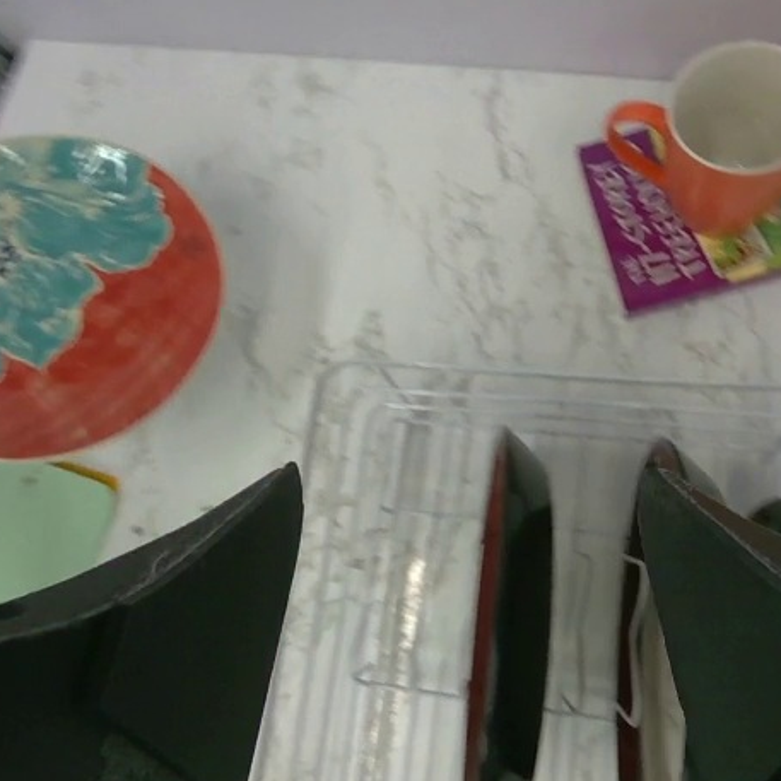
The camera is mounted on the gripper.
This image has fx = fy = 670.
Operator: I want a half-size crop that excludes the small floral plate at 79,262. Which half do I discard, left or right?
Robot: left
Operator: If the photo were flipped horizontally, which side would the small floral plate at 79,262 be on, left or right?
Robot: right
